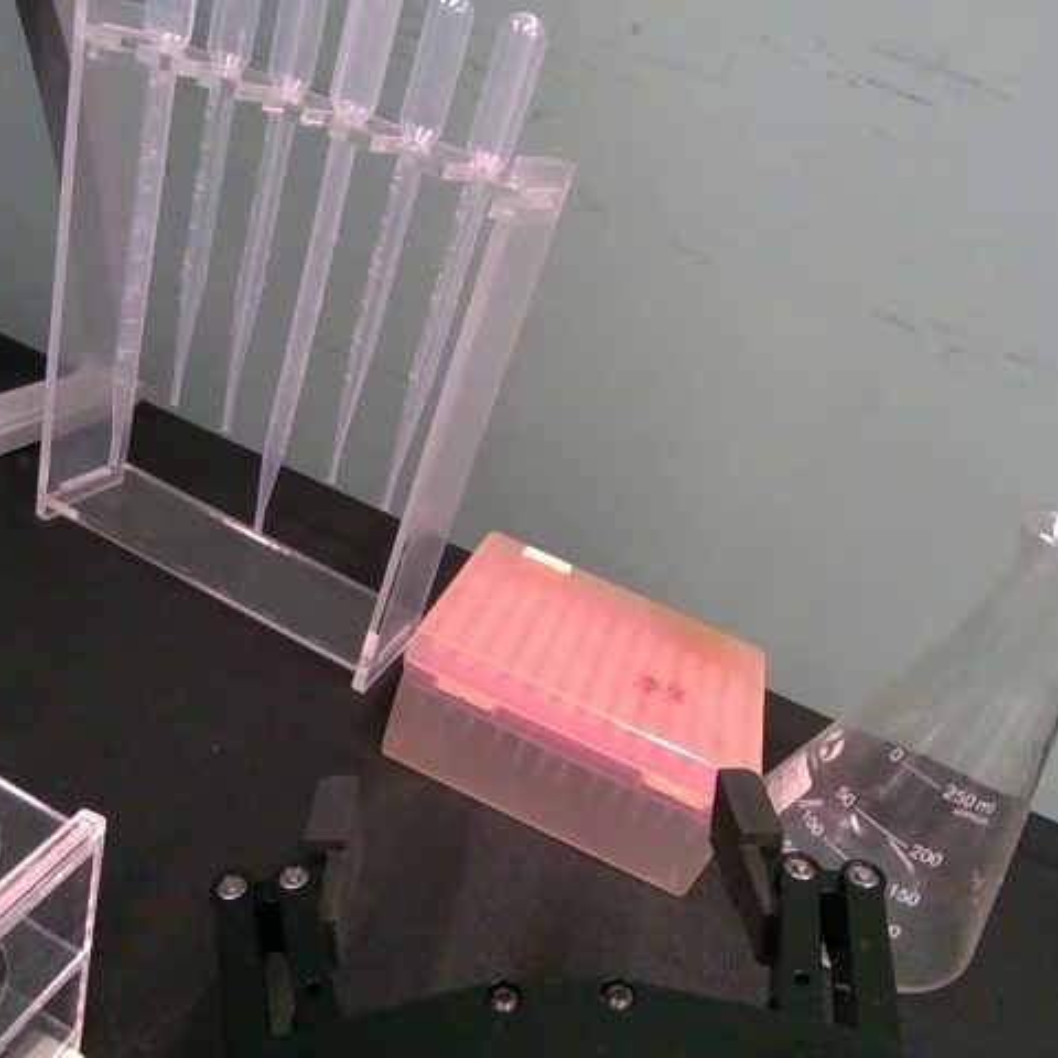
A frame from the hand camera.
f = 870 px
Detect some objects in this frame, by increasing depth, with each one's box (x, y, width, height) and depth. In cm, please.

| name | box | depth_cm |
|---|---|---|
| plastic transfer pipette | [381, 13, 166, 496] | 23.2 |
| plastic transfer pipette | [326, 0, 146, 483] | 24.9 |
| plastic transfer pipette | [253, 0, 148, 531] | 25.2 |
| pink pipette tip box | [384, 533, 381, 362] | 26.2 |
| plastic transfer pipette | [223, 0, 103, 432] | 26.4 |
| clear acrylic pipette stand | [37, 0, 536, 690] | 35.5 |
| clear acrylic tube rack | [37, 0, 536, 690] | 36.0 |

